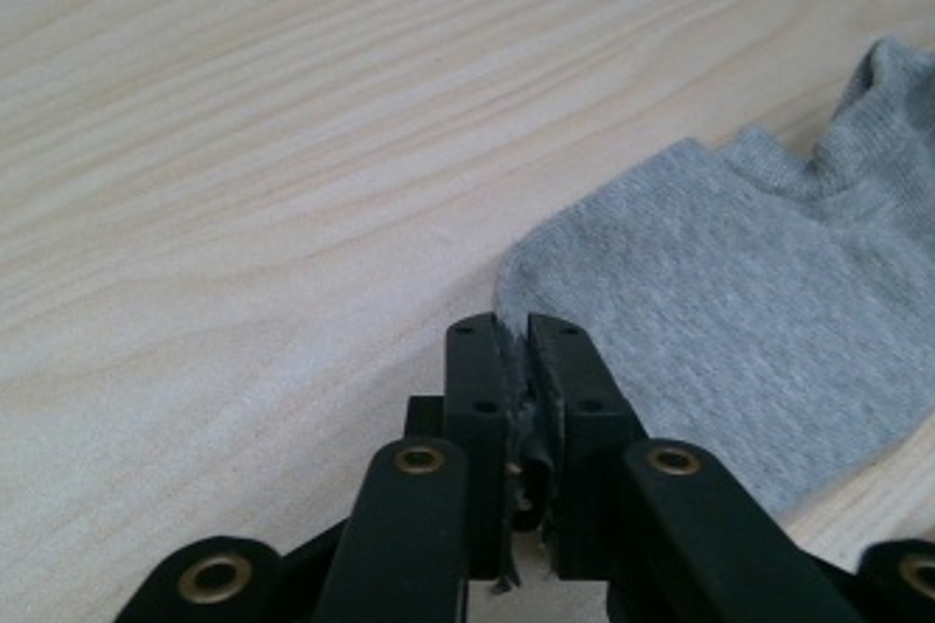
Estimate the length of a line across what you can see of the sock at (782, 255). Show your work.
Physical span ≈ 7.5 cm
Opposite edges: (719, 153), (898, 439)
Span in pixels = sqrt((898 - 719)^2 + (439 - 153)^2) = 337 px
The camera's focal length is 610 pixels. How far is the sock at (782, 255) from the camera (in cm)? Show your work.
Distance = focal length * physical span / span in pixels = 610 * 7.5 / 337 = 13.6 cm
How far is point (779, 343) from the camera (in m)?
0.12
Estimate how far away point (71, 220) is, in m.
0.13
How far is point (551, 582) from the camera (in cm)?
10.6
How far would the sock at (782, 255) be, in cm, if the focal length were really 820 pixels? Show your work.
Distance = focal length * physical span / span in pixels = 820 * 7.5 / 337 = 18.2 cm
